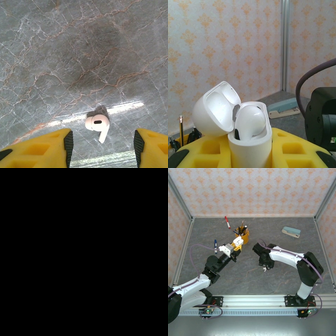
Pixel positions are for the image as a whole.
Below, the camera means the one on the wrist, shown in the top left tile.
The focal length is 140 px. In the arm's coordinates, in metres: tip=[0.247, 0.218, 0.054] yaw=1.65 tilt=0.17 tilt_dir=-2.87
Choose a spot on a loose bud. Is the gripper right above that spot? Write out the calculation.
Loose bud: pixel (97, 125)
Going straight down, the gripper lands at: (104, 107)
Error right in the image: about -0.007 m
Error up in the image: about -0.012 m
Image right, in the arm's axes = (cos(yaw), sin(yaw)) = (cos(1.65), sin(1.65)) = (-0.079, 0.997)
Image up, in the arm's axes = (-sin(yaw), cos(yaw)) = (-0.997, -0.079)
Move = error right * image right + error up * image up = -0.007 * (-0.079, 0.997) + (-0.012) * (-0.997, -0.079) = (0.013, -0.006) m
Target = tip + move = (0.247, 0.218) + (0.013, -0.006) = (0.260, 0.212) m
Length of the move = sqrt(0.013^2 + (-0.006)^2) = 0.014 m
Lined up (within 0.02 m)? 0.014 < 0.02, so yes
